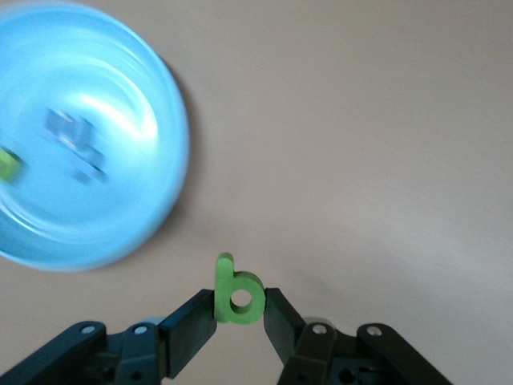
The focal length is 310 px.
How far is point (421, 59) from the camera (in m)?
0.25
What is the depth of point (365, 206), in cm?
25.4
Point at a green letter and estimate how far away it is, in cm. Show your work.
Location: (230, 281)
Edge pixels: (215, 287), (263, 289)
Apparent size = √((263 - 215)² + (289 - 287)²) = 48 px
Physical size ≈ 2.2 cm
Distance from the camera = focal length · physical size / apparent size = 310 · 2.2 / 48 = 14.2 cm
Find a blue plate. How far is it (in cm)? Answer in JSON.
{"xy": [94, 134], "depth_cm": 25.1}
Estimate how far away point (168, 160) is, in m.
0.24
